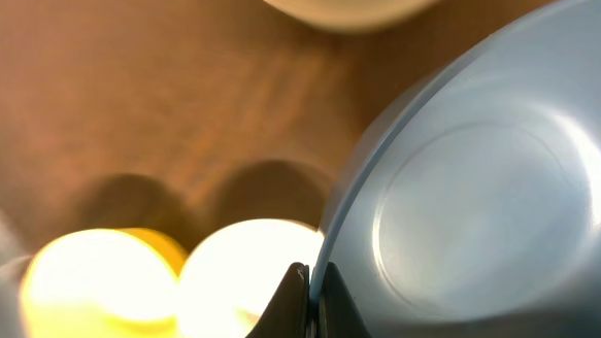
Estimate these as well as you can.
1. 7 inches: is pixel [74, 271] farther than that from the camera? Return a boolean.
true
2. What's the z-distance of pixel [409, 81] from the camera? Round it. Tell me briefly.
Around 9 inches.
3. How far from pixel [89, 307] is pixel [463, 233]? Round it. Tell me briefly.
Best guess: 12 inches.
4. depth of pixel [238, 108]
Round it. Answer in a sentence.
I'd estimate 10 inches.
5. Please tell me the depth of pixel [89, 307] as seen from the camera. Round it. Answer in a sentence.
Its depth is about 11 inches.
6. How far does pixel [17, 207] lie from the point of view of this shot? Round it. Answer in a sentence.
I'd say 12 inches.
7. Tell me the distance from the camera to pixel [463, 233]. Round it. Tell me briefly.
Approximately 5 inches.
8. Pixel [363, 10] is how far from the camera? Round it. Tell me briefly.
9 inches from the camera.
